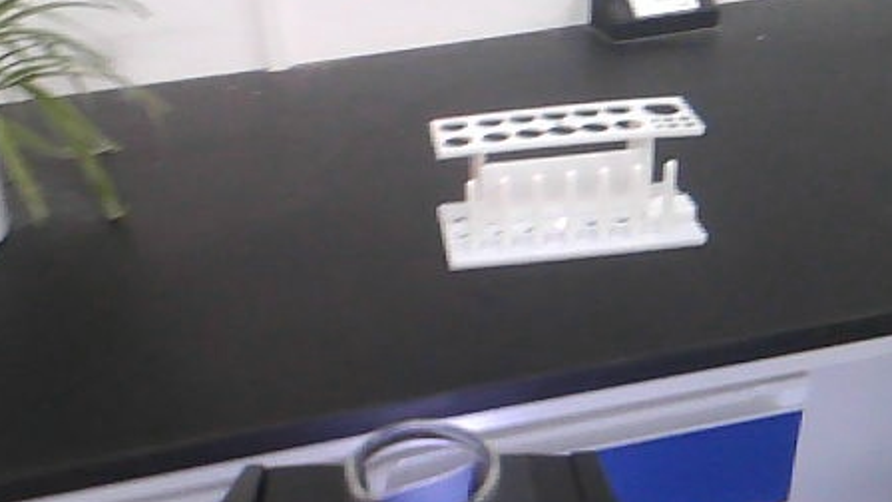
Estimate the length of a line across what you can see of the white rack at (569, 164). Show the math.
Real size ~ 13.1 cm
Endpoints: (564, 106), (579, 255)
Size in pixels = sqrt((579 - 564)**2 + (255 - 106)**2) = 150 px
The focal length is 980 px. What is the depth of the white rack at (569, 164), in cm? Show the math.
Distance from the camera = focal length * real size / size in pixels = 980 * 13.1 / 150 = 85.6 cm
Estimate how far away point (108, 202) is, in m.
0.953
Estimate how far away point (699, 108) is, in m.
1.065
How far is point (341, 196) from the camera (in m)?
0.946
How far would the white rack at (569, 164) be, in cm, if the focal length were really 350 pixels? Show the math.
Distance from the camera = focal length * real size / size in pixels = 350 * 13.1 / 150 = 30.6 cm
